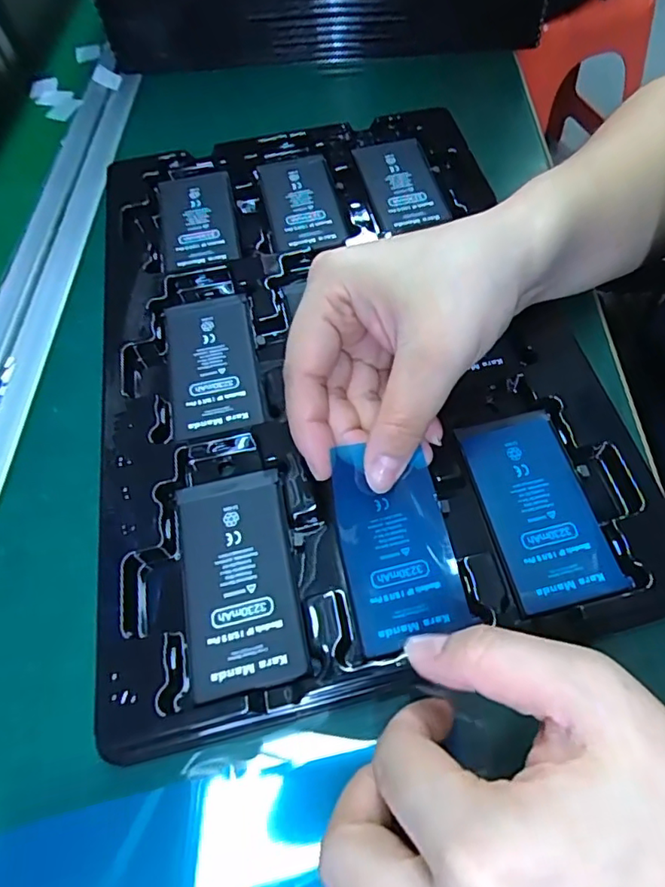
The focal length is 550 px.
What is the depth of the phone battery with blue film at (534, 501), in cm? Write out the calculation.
Edge pixels: (511, 418), (581, 603)
True size ≈ 8.4 cm
Size in pixels = √((581 − 511)² + (603 − 418)²) = 198 px
Distance = focal length × true size ÷ size in pixels = 550 × 8.4 ÷ 198 = 23.3 cm
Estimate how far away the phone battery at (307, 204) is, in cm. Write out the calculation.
Edge pixels: (294, 158), (315, 250)
True size ≈ 5.8 cm
Size in pixels = √((315 − 294)² + (250 − 158)²) = 94 px
Distance = focal length × true size ÷ size in pixels = 550 × 5.8 ÷ 94 = 33.9 cm
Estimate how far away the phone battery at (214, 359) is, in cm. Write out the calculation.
Edge pixels: (199, 302), (221, 432)
True size ≈ 6.6 cm
Size in pixels = √((221 − 199)² + (432 − 302)²) = 132 px
Distance = focal length × true size ÷ size in pixels = 550 × 6.6 ÷ 132 = 27.5 cm
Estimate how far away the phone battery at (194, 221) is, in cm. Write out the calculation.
Edge pixels: (190, 176), (203, 267)
True size ≈ 5.5 cm
Size in pixels = √((203 − 190)² + (267 − 176)²) = 92 px
Distance = focal length × true size ÷ size in pixels = 550 × 5.5 ÷ 92 = 32.9 cm
